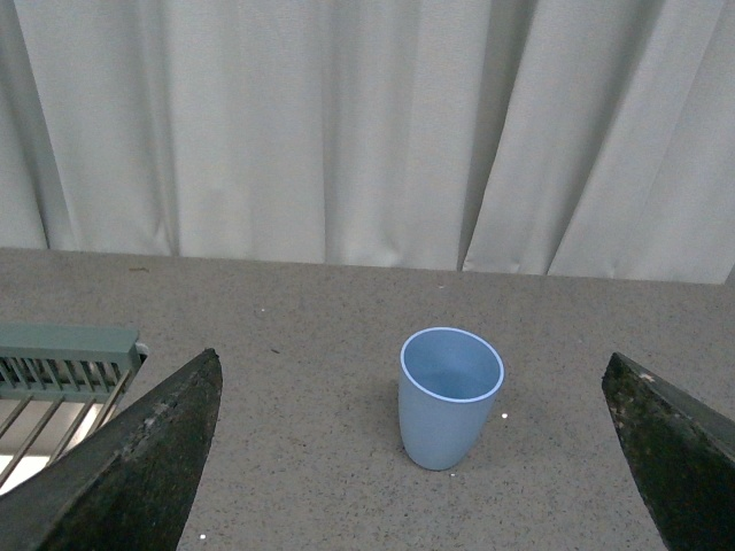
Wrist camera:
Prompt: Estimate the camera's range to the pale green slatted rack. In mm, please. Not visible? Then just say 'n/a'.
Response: 468 mm.

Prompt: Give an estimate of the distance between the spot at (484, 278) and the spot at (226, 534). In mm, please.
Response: 453 mm.

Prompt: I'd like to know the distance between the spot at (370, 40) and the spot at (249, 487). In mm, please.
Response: 452 mm.

